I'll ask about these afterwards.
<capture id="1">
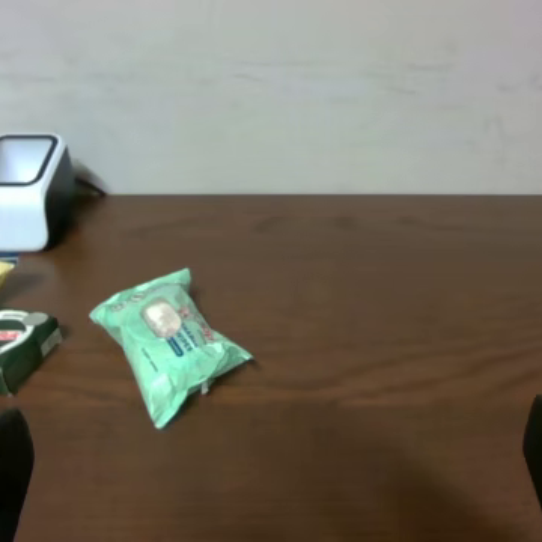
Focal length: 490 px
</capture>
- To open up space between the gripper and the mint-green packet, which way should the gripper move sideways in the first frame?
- right
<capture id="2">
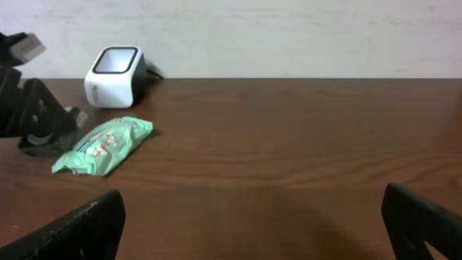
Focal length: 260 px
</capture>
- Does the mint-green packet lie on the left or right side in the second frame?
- left
